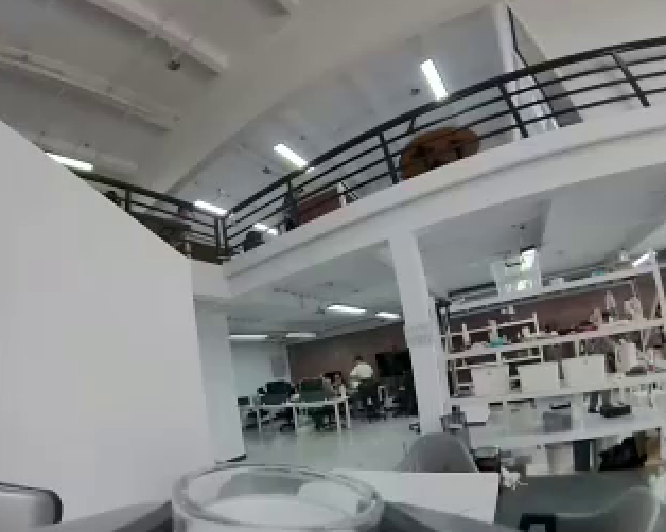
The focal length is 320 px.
depth of the spot at pixel (x=274, y=318): 6.7 meters
the spot at pixel (x=73, y=355) depth estimate: 1.1 meters
the spot at pixel (x=308, y=342) minus the spot at pixel (x=408, y=132) depth: 4.3 meters
range to the spot at pixel (x=495, y=225): 3.9 meters
the spot at pixel (x=370, y=268) range from camera: 4.8 meters
range the spot at pixel (x=539, y=342) to the spot at pixel (x=408, y=132): 2.5 meters
the spot at pixel (x=539, y=342) distance from lens: 2.5 meters
